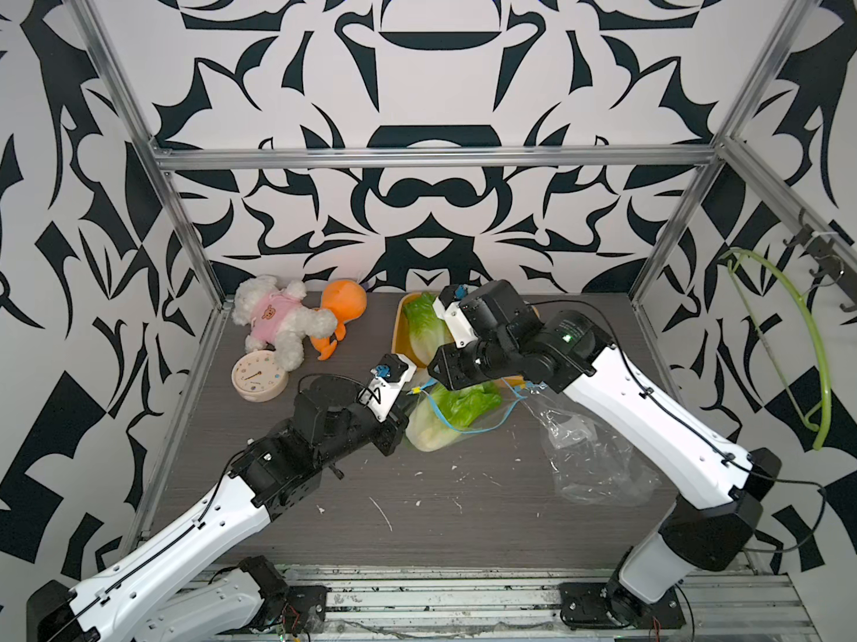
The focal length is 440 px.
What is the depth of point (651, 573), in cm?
59.1
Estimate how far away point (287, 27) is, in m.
0.775
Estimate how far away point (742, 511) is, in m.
0.405
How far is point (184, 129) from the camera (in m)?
0.907
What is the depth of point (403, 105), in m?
0.886
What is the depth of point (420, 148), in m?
0.942
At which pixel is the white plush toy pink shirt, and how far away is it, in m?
(276, 317), 1.068 m
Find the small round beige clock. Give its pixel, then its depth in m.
(257, 376), 1.020 m
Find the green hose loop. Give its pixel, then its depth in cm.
(755, 257), 82.2 cm
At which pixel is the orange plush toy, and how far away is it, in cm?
(346, 299), 111.9 cm
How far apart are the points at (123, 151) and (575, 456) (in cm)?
110.2
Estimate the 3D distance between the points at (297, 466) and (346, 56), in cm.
73.4
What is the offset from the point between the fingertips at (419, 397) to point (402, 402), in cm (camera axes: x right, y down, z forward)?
-2.6, -0.1, -6.4
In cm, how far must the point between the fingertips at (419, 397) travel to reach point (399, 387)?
10.9
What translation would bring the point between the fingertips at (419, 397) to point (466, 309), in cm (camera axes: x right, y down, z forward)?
5.3, -12.8, -16.6
